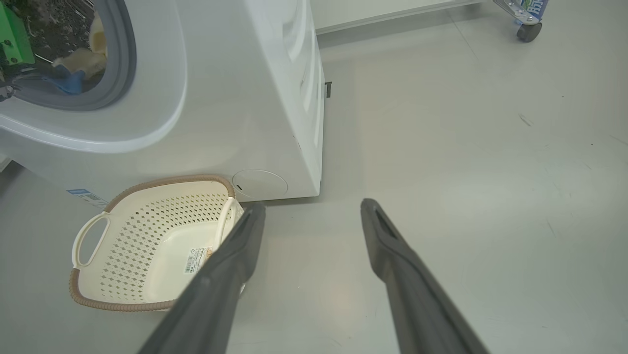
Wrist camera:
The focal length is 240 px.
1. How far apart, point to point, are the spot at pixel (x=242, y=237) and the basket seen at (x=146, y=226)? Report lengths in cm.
approx. 55.9 cm
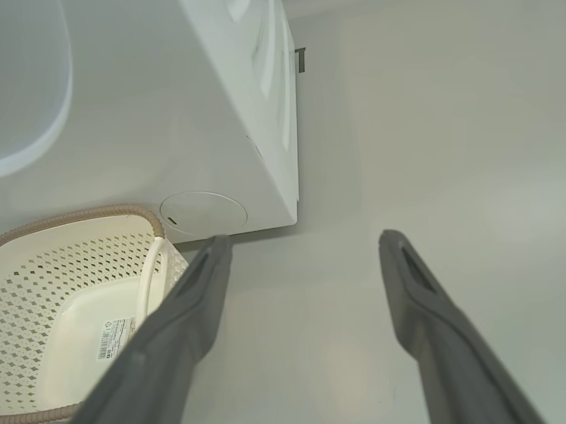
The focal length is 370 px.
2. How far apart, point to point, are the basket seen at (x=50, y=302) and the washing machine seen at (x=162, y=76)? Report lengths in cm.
approx. 43.2 cm
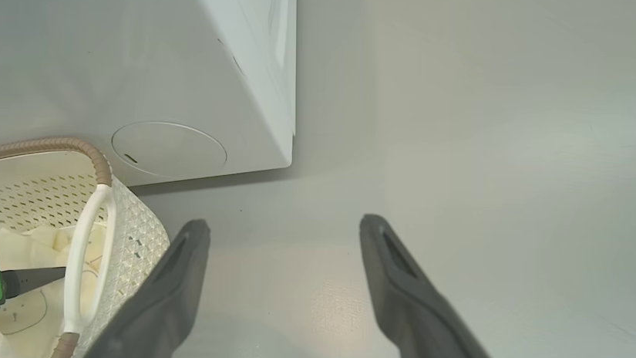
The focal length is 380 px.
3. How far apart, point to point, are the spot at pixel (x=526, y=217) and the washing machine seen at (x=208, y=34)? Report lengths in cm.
approx. 30.0 cm
